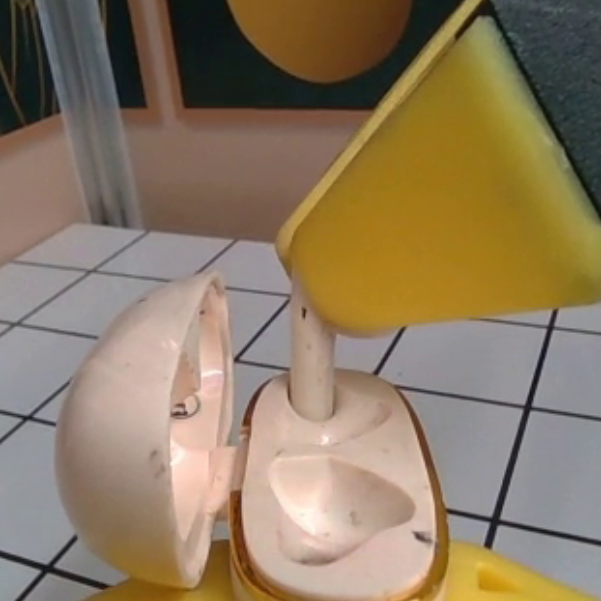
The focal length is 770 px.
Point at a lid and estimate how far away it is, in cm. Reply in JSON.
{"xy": [143, 453], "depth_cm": 6.6}
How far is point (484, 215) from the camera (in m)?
0.086
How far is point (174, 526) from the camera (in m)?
0.068
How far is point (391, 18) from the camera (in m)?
0.645
